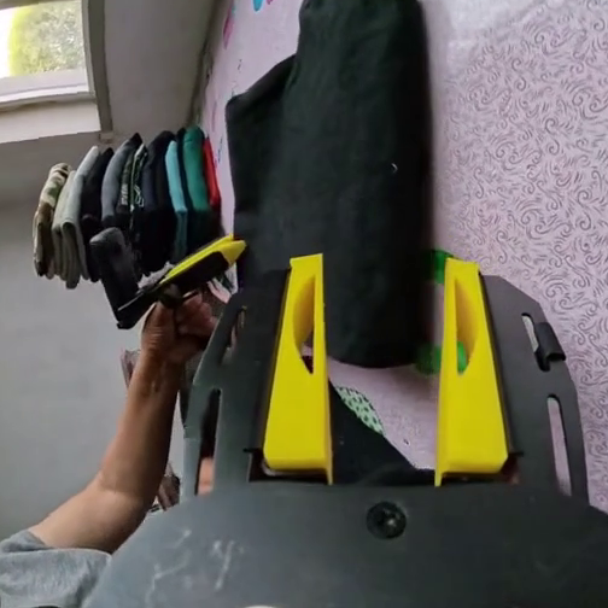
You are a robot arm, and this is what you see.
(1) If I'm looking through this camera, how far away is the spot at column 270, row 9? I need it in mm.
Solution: 546 millimetres
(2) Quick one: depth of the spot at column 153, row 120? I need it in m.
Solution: 1.781 metres
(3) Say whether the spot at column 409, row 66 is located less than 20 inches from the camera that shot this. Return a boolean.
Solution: true
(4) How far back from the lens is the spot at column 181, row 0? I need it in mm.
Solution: 1067 millimetres
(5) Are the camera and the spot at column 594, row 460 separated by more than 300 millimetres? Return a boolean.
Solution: false
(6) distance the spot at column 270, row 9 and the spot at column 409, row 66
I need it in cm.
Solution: 55.4 centimetres
